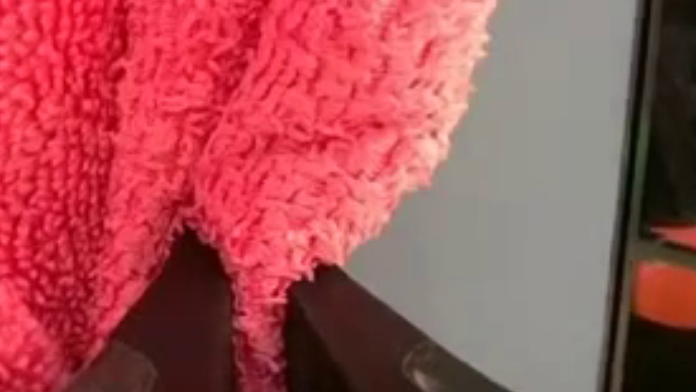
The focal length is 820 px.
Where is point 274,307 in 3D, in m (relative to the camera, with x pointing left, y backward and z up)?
(0.008, -0.089, -0.012)

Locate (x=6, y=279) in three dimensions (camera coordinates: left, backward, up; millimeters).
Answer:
(44, -101, -11)

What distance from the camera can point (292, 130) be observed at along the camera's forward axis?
0.322 ft

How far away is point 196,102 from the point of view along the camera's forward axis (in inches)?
4.16

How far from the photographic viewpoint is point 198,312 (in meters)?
0.08

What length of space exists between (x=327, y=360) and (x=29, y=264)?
0.05m

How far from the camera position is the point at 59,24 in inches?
4.06

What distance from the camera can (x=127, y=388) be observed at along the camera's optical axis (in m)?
0.07

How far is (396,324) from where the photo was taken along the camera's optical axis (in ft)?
0.27

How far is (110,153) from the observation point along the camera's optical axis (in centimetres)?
10.9

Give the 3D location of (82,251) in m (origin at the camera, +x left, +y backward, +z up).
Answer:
(0.036, -0.109, -0.008)

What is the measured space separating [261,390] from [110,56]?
1.97 inches

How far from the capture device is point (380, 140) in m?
0.10

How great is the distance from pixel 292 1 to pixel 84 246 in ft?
0.14

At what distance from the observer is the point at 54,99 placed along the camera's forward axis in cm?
10.4

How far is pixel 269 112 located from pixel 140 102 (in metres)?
0.02
